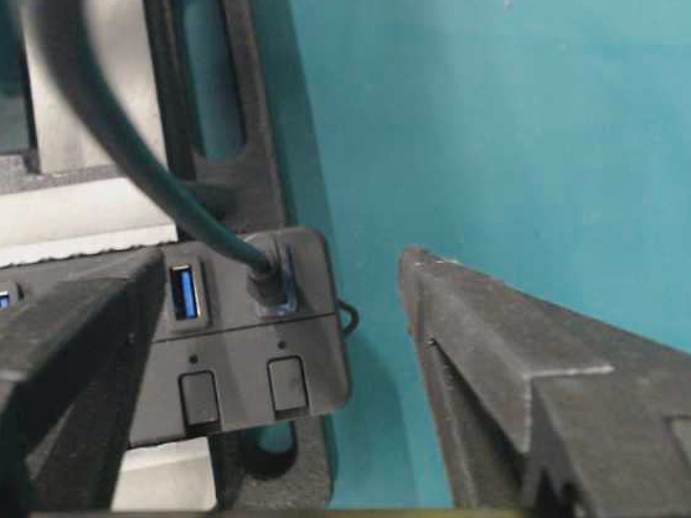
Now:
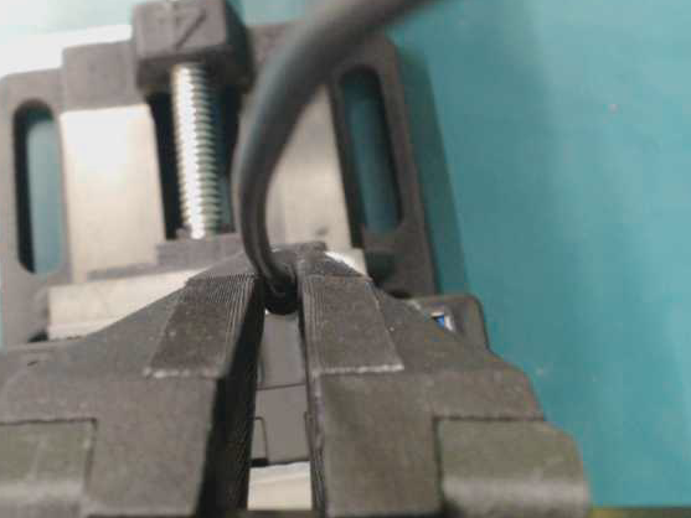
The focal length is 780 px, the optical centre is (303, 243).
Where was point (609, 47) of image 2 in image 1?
out of view
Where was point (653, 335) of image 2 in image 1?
[556, 278]
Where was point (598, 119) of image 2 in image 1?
[489, 18]
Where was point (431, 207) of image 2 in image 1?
[284, 129]
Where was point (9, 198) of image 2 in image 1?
out of view
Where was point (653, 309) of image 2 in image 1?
[556, 246]
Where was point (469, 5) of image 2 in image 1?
out of view
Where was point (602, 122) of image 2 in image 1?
[493, 21]
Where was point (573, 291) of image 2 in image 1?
[460, 228]
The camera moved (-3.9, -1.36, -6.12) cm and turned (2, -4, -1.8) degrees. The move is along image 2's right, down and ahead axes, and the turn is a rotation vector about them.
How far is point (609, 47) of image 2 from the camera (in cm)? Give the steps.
Same point in image 1: out of view, so can't triangulate
Depth ≈ 33.3 cm
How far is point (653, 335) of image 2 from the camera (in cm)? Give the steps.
Same point in image 1: (556, 278)
Lens distortion: small
With the camera's turn undone = (556, 278) rotated by (-2, 4, 1.8) degrees = (617, 316)
Parallax in x = 617 - 653 = -36 px
Pixels from centre = 617 - 303 = 314 px
Depth = (focal length × move right - pixels from centre × move ahead) / parallax = (780 × (-3.9) - 314 × (-6.12)) / (-36) = (-3042 - (-1921.68)) / (-36) = -1120.32 / (-36) = 31.1 cm
